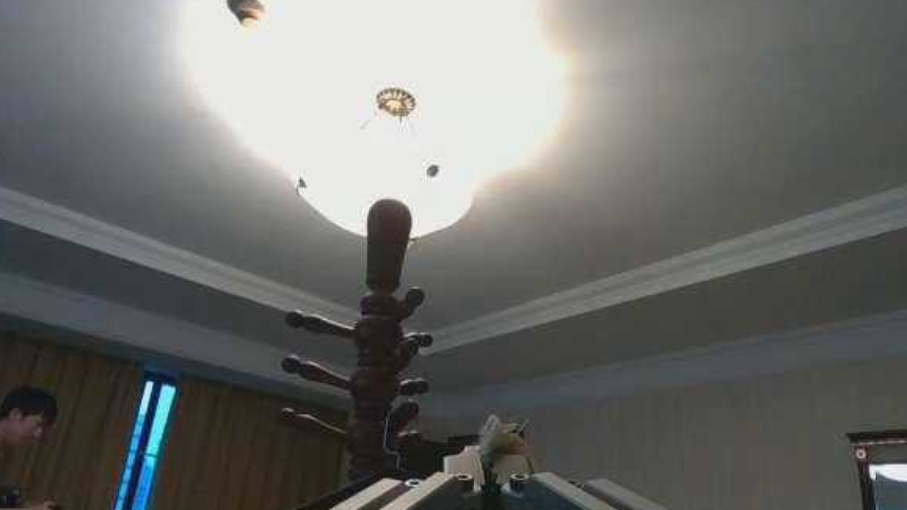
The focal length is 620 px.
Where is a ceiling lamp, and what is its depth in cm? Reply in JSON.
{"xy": [386, 69], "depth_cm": 195.4}
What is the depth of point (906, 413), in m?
3.00
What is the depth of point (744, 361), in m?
3.69
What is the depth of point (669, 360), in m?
4.07
